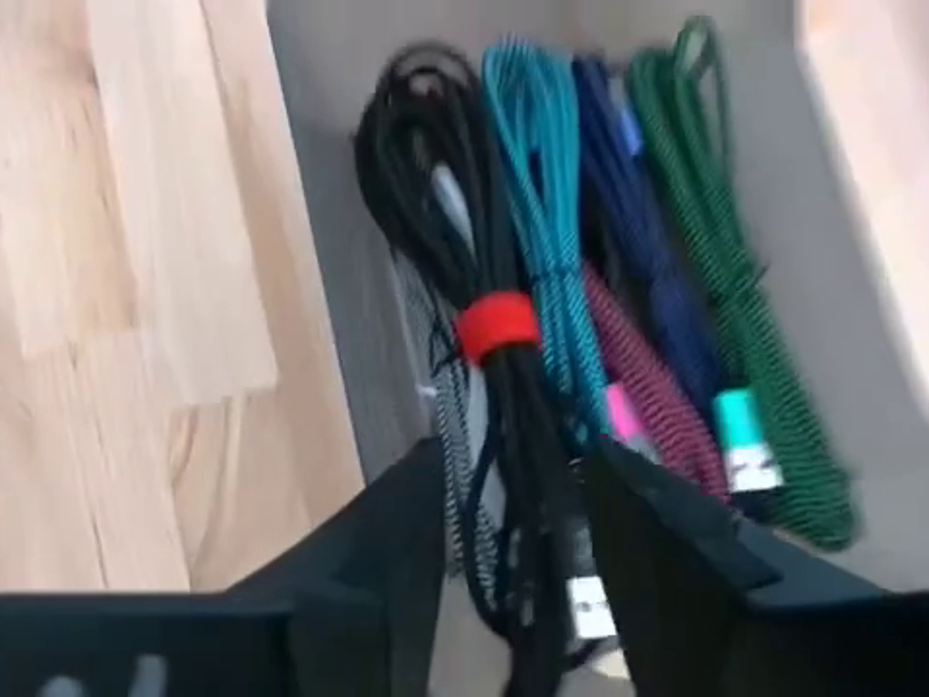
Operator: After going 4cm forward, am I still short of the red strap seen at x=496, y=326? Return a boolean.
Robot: True
